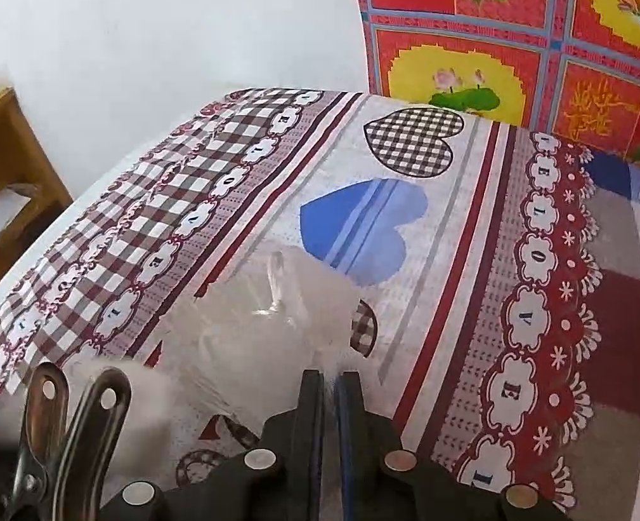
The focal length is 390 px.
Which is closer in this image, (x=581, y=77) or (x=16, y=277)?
(x=581, y=77)

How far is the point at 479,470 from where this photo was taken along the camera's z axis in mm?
122

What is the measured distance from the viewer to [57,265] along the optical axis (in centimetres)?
23.8

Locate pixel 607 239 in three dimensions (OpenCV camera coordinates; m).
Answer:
(0.167, -0.015, 0.184)

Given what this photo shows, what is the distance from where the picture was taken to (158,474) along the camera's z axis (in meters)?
0.136

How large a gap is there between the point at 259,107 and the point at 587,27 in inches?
10.66

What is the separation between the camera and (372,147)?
0.268 metres

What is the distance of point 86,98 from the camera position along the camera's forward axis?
1.880 feet

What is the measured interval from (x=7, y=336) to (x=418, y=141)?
318 mm

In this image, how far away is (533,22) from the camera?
202 mm

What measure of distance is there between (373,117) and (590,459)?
26.6 centimetres

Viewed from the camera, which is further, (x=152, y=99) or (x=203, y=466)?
(x=152, y=99)

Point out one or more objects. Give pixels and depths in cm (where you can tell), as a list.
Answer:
- clear plastic bag (270, 315)
- bed (460, 251): 19.4 cm

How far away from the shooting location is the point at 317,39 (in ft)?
1.011

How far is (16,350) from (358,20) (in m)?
0.347

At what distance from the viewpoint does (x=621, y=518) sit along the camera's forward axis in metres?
0.092

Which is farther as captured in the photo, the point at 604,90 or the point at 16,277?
the point at 16,277

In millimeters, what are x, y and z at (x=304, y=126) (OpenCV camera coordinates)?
(-13, -106, 295)
